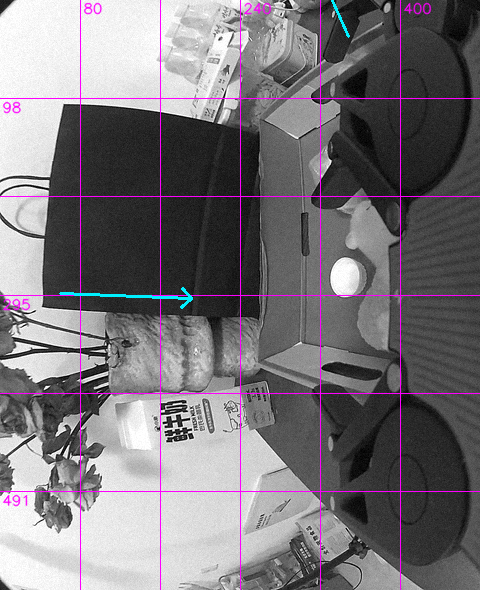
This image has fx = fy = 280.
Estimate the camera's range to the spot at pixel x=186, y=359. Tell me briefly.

Estimated at 35.5cm.

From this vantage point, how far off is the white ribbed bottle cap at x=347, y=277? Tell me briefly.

It's 27.3cm away.

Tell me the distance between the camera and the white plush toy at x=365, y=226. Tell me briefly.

Around 21.0cm.

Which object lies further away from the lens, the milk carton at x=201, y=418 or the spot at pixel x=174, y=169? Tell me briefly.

The milk carton at x=201, y=418 is further.

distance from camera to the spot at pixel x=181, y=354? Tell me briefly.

35.0cm, roughly.

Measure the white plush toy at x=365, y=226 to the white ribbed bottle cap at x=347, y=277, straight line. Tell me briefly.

The distance is about 7.4cm.

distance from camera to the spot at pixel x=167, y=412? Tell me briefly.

Roughly 34.0cm.

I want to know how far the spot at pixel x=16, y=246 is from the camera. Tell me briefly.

It's about 31.0cm away.

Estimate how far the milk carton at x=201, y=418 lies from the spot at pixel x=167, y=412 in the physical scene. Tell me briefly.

Roughly 4.8cm.

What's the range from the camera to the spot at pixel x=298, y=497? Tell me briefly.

Close to 86.0cm.

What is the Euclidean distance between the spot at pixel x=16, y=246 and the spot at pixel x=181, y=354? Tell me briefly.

Best guess: 31.3cm.

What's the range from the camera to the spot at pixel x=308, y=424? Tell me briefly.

Depth: 33.6cm.

